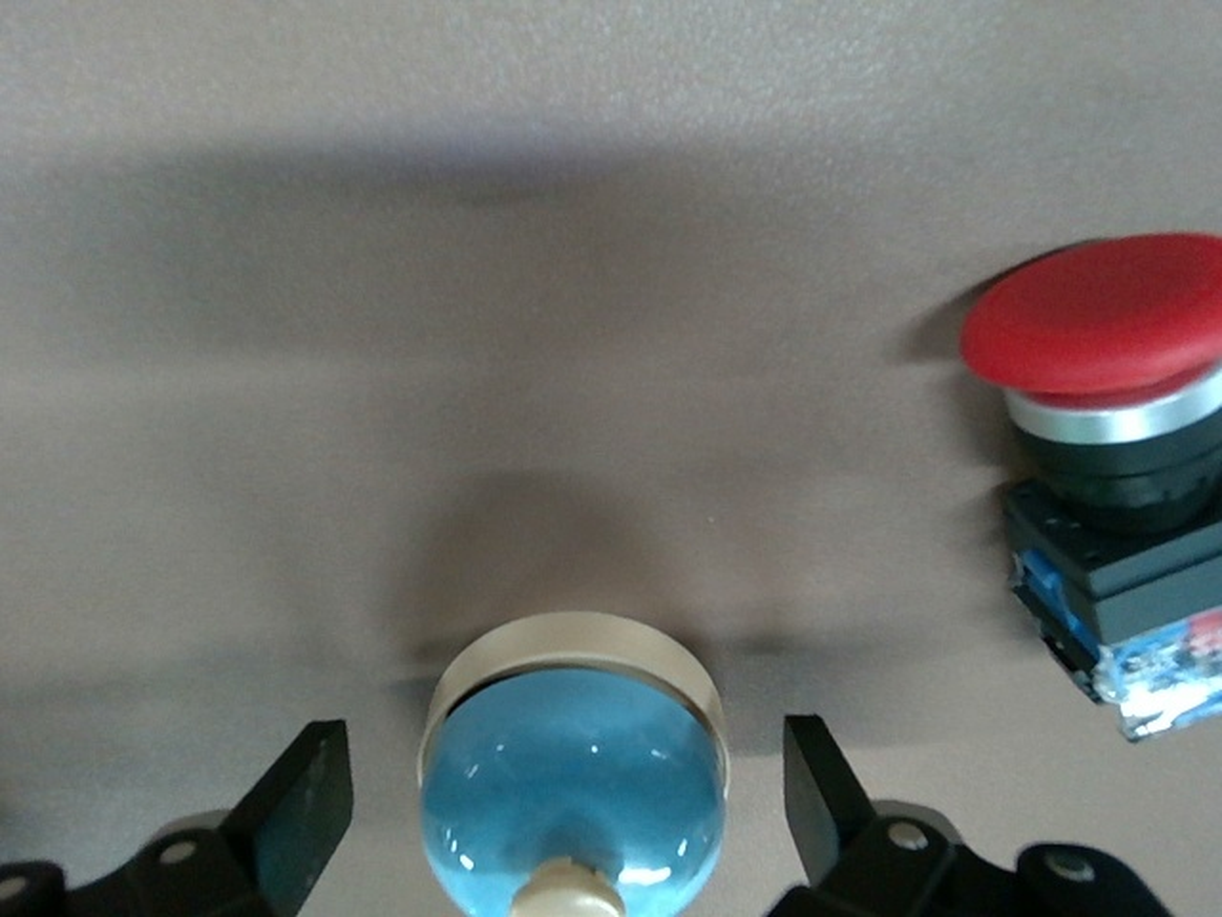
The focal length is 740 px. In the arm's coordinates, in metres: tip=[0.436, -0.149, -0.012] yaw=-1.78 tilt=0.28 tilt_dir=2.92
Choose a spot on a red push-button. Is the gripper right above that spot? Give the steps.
Red push-button: at (1117, 480)
Where the gripper would land: (566, 730)
Gap right in the picture ≈ 0.083 m
Gap up in the picture ≈ 0.075 m
Picture right, in the arm's axes = (cos(yaw), sin(yaw)) = (cos(-1.78), sin(-1.78)) = (-0.208, -0.978)
Picture up, in the arm's axes = (-sin(yaw), cos(yaw)) = (0.978, -0.208)
Move = gap right · picture right + gap up · picture up = 0.083 · (-0.208, -0.978) + 0.075 · (0.978, -0.208) = (0.056, -0.097) m
Goal = tip + move = (0.436, -0.149) + (0.056, -0.097) = (0.492, -0.246) m
Distance to move = √(0.056² + (-0.097)²) = 0.112 m
Lined up (within 0.02 m)? 0.112 ≥ 0.02, so no
